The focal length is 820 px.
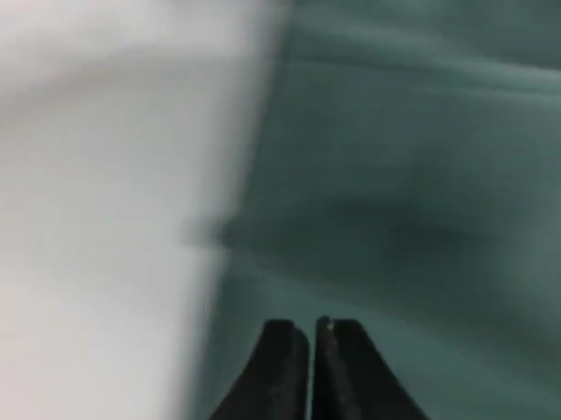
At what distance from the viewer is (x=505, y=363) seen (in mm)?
186

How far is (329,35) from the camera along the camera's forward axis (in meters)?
0.195

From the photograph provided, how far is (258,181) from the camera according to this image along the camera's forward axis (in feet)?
0.627

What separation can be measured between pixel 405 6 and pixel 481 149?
0.039m

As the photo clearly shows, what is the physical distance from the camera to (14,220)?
0.629ft

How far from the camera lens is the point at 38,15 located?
0.578 feet

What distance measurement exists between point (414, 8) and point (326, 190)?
1.96 inches

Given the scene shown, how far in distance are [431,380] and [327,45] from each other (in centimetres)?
8.1

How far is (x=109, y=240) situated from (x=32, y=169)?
0.025 m

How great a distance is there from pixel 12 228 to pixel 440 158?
0.100 meters

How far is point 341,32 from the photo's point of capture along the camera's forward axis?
0.196 metres

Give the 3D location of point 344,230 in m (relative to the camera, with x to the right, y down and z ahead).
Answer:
(0.015, 0.005, 0.190)

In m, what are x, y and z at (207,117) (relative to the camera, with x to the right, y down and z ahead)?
(-0.017, -0.022, 0.194)

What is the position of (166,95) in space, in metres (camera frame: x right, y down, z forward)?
(-0.027, -0.027, 0.194)

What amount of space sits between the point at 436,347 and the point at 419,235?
2.6cm

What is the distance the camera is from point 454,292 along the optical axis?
0.188 metres

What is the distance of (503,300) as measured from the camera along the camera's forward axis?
0.615 ft

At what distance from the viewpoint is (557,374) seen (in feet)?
0.608
